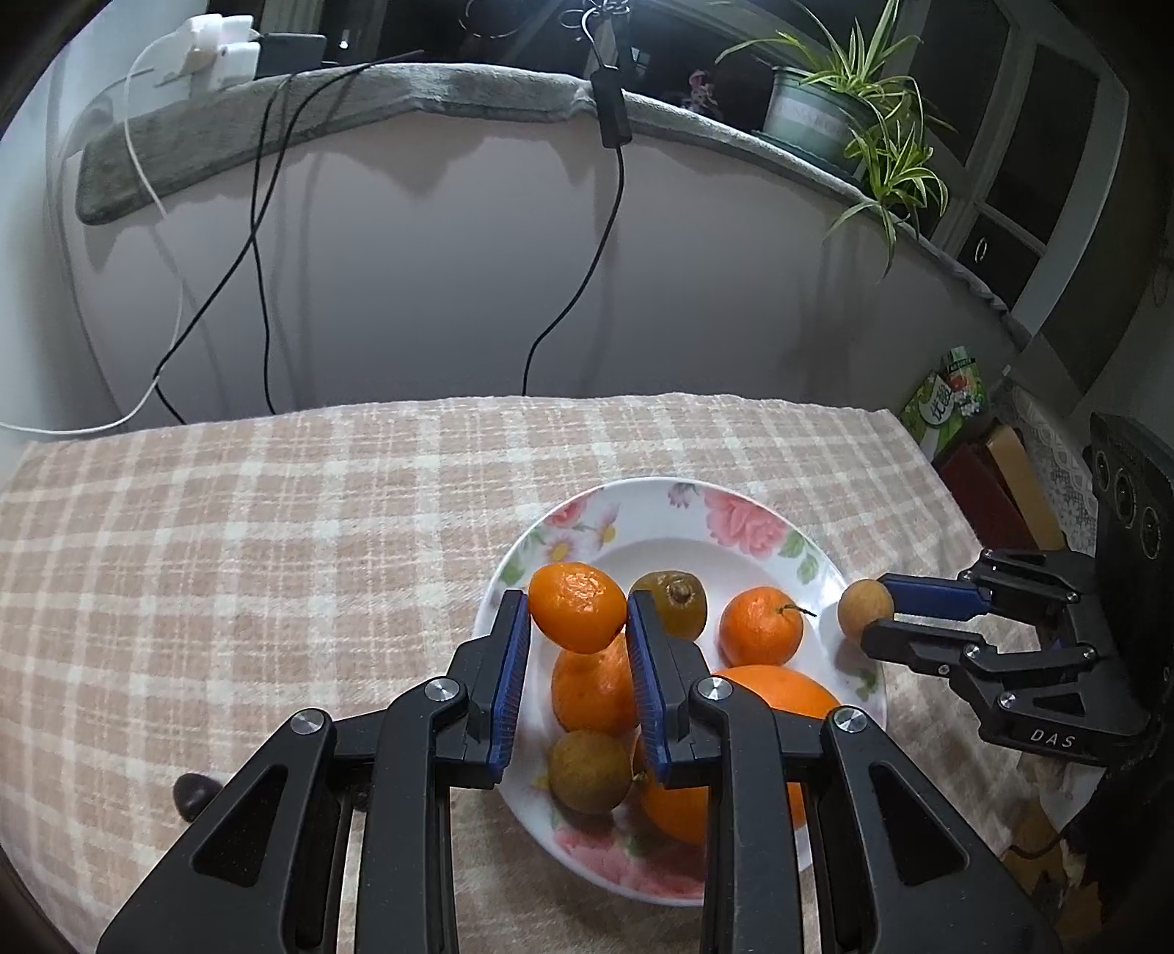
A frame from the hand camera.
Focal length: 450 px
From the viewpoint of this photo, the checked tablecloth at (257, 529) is one hundred seventy-two millimetres away.
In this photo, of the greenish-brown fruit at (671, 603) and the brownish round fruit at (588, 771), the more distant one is the greenish-brown fruit.
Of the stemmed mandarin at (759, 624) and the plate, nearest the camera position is the stemmed mandarin.
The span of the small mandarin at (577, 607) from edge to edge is twenty-five millimetres.
